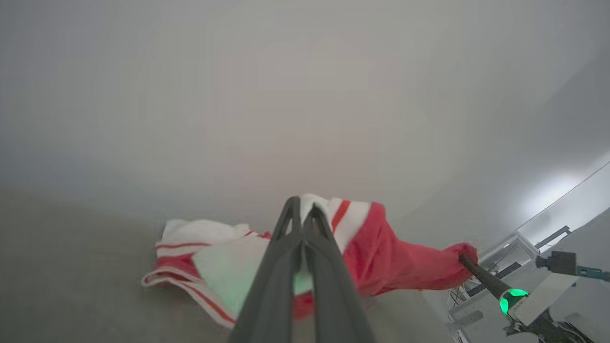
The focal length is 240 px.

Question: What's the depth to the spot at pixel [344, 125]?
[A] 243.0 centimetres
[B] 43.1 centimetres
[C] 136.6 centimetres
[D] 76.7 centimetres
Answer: [B]

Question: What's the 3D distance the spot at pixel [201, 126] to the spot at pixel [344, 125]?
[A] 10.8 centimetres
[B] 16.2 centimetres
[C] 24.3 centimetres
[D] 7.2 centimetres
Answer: [C]

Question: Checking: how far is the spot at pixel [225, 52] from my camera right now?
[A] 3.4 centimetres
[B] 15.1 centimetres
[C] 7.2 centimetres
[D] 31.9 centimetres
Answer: [D]

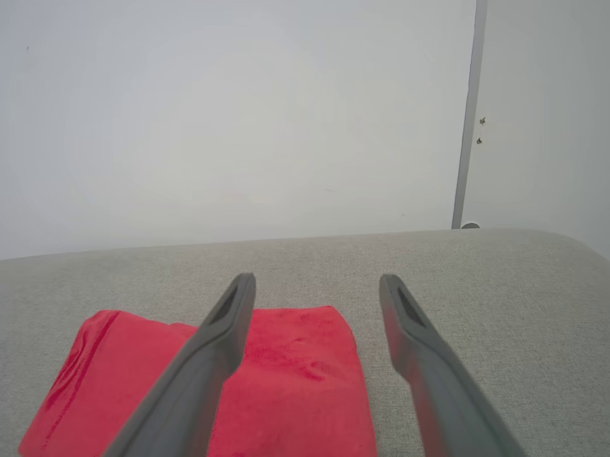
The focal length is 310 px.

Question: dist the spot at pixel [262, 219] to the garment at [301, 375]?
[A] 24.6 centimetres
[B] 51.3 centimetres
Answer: [B]

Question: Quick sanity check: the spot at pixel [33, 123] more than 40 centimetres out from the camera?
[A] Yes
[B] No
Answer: [A]

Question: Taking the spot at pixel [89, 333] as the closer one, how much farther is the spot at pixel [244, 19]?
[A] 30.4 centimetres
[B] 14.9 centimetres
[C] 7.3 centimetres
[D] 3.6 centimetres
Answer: [A]

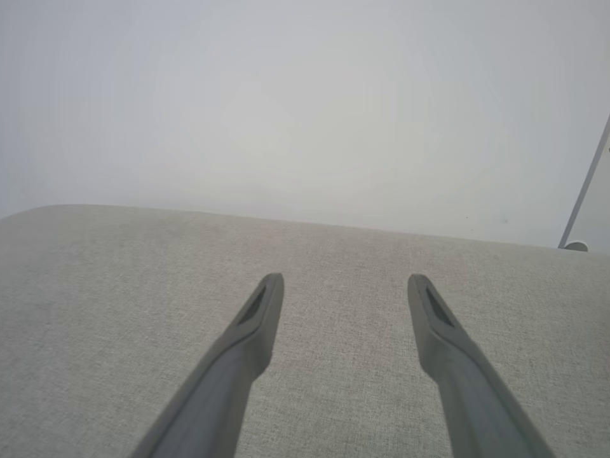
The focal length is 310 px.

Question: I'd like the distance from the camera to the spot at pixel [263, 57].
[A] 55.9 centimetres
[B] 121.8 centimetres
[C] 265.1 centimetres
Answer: [A]

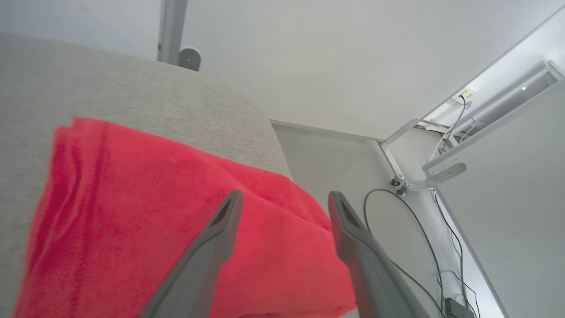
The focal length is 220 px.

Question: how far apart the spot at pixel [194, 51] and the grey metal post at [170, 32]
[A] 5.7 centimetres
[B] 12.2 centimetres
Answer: [A]

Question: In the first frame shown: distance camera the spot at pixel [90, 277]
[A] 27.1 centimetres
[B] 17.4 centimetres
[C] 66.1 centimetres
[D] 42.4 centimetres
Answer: [B]

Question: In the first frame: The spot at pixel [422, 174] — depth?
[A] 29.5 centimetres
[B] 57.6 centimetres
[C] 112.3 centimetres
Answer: [B]

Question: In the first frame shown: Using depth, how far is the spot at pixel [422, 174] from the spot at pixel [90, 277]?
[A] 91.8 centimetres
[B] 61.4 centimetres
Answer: [B]

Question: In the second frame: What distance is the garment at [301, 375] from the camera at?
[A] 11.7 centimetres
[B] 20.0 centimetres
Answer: [B]

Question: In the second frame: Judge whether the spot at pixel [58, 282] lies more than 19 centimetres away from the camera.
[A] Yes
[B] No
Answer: [A]

